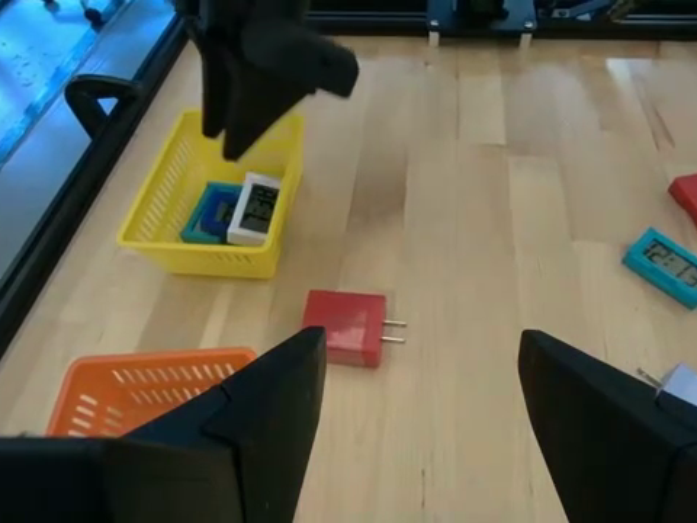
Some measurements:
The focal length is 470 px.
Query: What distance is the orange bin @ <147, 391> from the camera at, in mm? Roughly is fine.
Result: 309
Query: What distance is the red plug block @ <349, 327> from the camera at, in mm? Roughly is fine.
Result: 320
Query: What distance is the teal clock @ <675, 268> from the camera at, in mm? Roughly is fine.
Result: 336
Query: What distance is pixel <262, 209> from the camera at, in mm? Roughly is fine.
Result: 386
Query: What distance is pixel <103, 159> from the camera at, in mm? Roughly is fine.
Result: 467
